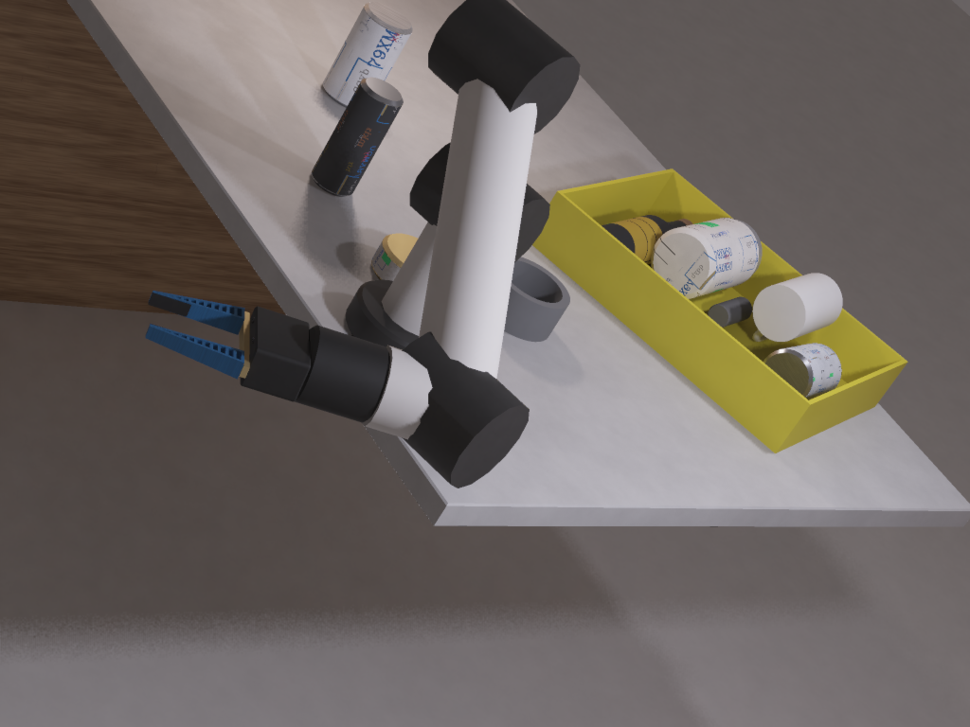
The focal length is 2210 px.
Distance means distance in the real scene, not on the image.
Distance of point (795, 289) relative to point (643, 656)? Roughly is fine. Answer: 3 feet.
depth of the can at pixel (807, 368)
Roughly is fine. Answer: 8 feet.
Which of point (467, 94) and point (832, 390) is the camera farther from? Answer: Point (832, 390).
